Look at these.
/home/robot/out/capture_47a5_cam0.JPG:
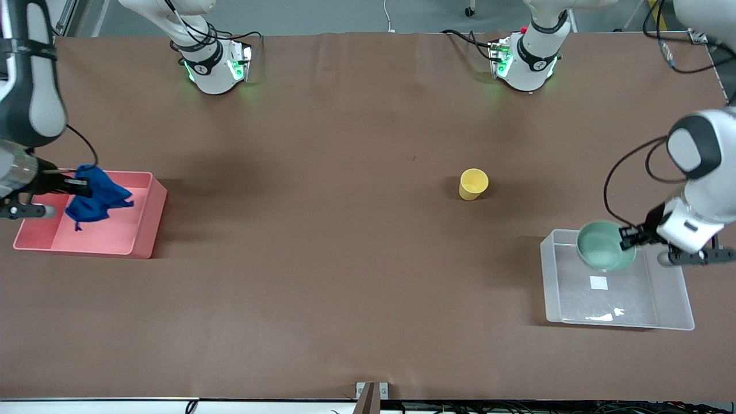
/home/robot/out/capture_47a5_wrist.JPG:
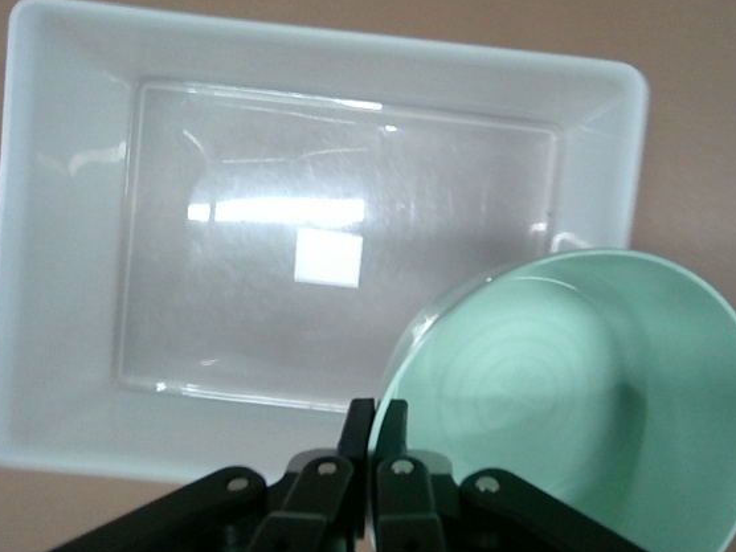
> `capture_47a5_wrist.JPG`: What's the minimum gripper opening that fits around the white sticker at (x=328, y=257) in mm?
45 millimeters
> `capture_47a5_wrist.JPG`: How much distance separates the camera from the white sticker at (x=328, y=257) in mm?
358 millimeters
